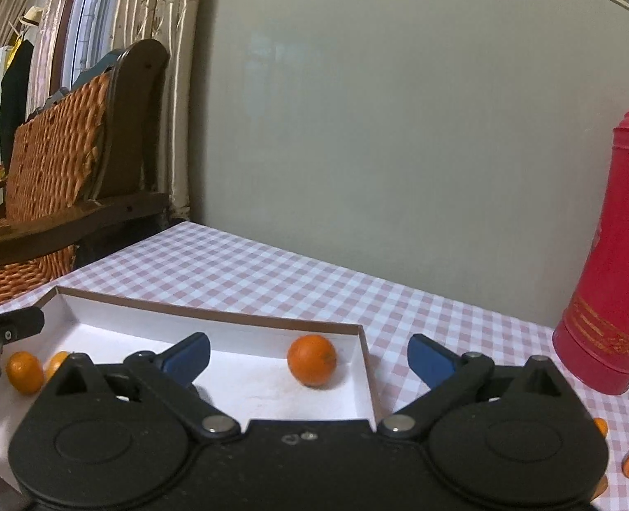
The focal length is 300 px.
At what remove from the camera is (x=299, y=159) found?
1.623ft

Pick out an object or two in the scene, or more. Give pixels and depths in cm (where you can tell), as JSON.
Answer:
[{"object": "corner orange", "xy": [312, 359], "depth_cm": 23.2}, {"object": "red thermos flask", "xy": [605, 280]}]

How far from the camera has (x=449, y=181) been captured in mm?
392

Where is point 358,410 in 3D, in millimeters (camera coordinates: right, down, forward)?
(35, 119, 214)

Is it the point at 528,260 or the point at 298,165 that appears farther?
the point at 298,165

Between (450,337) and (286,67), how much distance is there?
482 millimetres

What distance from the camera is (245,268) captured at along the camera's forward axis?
0.439 m

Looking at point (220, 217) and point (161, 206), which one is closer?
point (161, 206)

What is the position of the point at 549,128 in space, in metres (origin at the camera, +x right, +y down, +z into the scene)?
(0.317, -0.173, 0.294)

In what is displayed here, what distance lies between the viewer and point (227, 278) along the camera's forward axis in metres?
0.407

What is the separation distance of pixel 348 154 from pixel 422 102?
0.141m

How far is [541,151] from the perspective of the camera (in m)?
0.312

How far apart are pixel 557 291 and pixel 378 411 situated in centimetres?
36.4

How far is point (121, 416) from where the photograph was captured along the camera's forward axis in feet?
0.162

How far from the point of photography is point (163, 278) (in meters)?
0.386

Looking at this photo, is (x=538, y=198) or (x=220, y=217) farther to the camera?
(x=220, y=217)

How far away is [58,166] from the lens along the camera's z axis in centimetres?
54.3

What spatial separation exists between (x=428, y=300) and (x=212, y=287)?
0.944 feet
